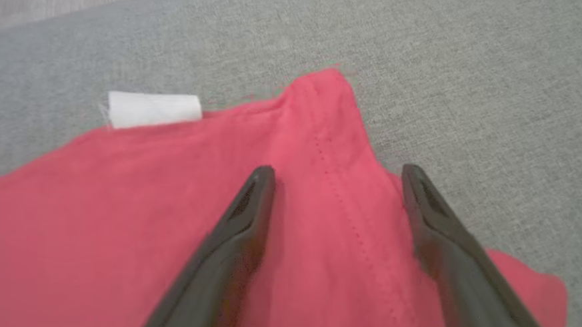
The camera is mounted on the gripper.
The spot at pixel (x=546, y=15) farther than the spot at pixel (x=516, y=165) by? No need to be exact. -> 33 mm
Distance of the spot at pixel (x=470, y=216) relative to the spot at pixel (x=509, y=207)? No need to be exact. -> 20 mm
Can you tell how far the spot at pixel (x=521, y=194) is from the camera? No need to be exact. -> 136 mm
